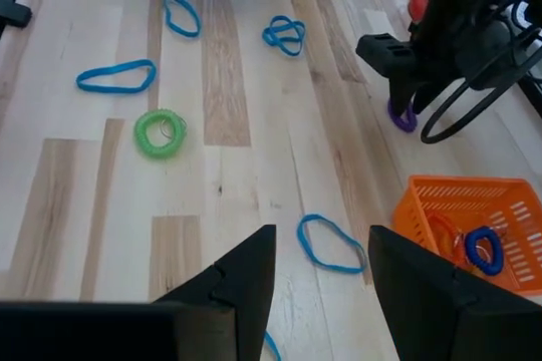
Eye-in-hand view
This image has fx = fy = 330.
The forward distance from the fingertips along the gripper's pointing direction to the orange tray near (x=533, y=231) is 0.196 metres.
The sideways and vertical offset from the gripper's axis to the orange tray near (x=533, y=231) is 0.234 metres right and 0.105 metres down.
